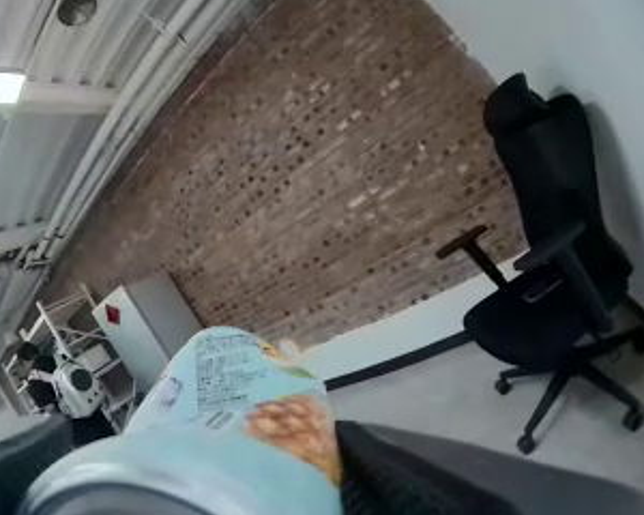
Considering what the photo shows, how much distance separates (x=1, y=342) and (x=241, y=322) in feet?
14.43

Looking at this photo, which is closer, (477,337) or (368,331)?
(477,337)

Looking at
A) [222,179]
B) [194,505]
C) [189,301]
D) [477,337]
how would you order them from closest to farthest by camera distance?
[194,505] < [477,337] < [222,179] < [189,301]

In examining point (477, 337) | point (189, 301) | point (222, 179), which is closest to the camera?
point (477, 337)

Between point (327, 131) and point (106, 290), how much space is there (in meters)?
2.61

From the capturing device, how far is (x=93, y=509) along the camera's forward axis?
46mm

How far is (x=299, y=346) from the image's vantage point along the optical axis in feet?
7.72

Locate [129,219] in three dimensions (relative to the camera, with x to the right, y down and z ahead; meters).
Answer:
(-1.631, -0.347, 2.473)

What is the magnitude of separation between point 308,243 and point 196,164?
3.214 ft

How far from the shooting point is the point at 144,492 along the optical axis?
5.2cm

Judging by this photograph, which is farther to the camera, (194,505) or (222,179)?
(222,179)

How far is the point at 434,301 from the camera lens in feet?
6.60

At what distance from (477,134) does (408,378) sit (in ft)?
4.61

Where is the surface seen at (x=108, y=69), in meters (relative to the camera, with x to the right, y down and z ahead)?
(-1.381, -1.365, 1.758)

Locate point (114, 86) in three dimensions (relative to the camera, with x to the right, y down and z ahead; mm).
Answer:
(-1460, -1340, 1954)

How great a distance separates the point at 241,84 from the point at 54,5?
1.20m

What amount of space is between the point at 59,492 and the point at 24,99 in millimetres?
2191

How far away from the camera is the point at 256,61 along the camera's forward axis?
1857mm

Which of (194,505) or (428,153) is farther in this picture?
(428,153)

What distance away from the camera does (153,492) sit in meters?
0.05

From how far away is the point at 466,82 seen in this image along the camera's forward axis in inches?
64.62

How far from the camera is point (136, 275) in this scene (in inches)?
103.12

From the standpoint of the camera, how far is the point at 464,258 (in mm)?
1905
